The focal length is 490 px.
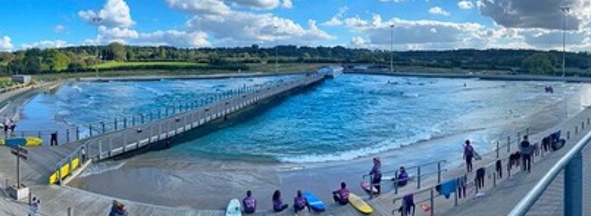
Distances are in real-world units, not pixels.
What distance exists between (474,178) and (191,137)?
21.5 m

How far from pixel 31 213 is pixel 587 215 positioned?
540 inches

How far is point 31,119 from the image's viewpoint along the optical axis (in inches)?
1746

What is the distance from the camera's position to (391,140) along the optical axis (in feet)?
122

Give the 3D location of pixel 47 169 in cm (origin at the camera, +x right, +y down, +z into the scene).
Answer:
(-1120, 279, 2101)

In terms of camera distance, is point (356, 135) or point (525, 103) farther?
point (525, 103)

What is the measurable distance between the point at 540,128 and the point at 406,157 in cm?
1733

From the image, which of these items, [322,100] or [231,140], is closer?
[231,140]

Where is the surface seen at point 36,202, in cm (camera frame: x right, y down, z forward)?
(-811, 294, 1444)

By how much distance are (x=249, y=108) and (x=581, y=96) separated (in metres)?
45.6

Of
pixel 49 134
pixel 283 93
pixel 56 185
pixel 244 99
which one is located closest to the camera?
pixel 56 185

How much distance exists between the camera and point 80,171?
22.6 meters

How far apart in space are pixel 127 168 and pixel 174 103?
3973 cm

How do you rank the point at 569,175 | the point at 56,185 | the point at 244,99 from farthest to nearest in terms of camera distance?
the point at 244,99 > the point at 56,185 > the point at 569,175

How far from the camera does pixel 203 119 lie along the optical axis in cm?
4027

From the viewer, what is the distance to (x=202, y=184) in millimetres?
21931

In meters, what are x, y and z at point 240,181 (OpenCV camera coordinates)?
(-2.57, 3.39, 22.50)

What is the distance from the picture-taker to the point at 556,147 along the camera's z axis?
25391mm

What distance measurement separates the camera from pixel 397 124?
46.9 meters

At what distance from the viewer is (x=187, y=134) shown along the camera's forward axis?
120 feet

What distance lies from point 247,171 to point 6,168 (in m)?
11.4

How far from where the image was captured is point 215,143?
34612 mm
